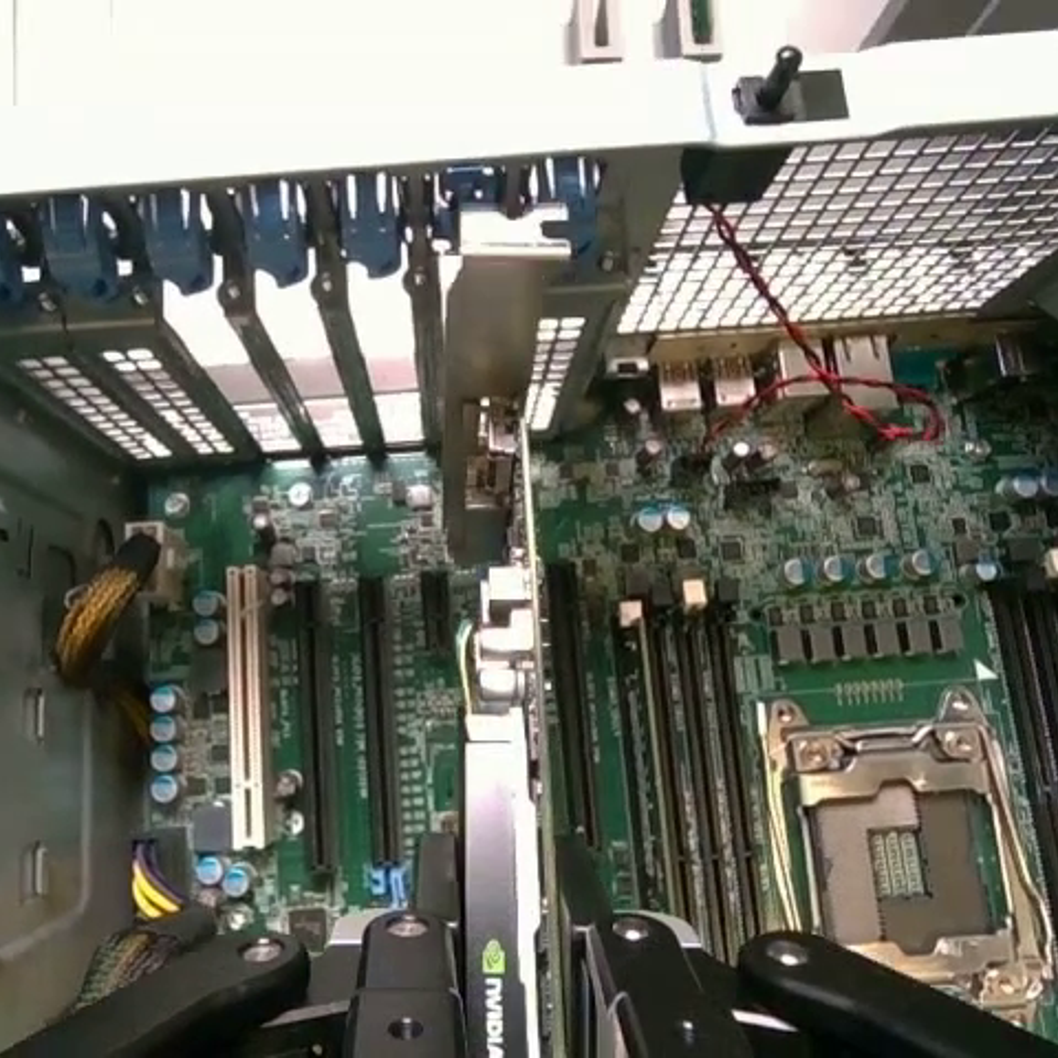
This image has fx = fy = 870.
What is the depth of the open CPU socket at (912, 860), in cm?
26.9
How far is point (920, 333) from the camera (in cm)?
27.3
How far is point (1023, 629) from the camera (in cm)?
27.8
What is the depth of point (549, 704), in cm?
27.7
